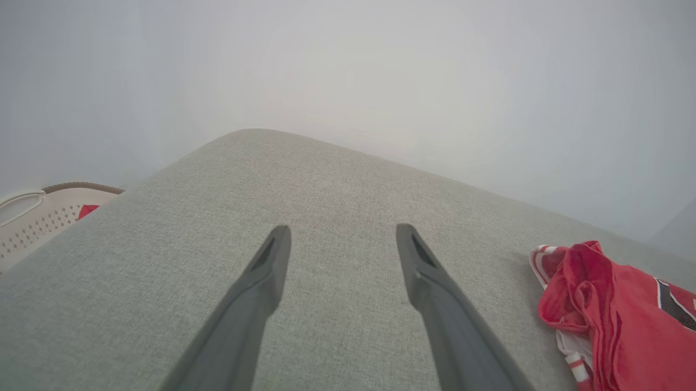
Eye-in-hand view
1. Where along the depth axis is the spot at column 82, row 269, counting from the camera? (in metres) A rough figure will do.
approx. 0.20 metres
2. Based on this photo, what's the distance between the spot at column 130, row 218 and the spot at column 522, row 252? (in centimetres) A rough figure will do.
approx. 41 centimetres
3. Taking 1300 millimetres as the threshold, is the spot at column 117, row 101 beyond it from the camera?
no
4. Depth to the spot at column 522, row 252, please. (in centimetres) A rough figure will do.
approx. 29 centimetres
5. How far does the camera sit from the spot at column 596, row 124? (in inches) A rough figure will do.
approx. 21 inches
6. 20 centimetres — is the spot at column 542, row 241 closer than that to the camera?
no
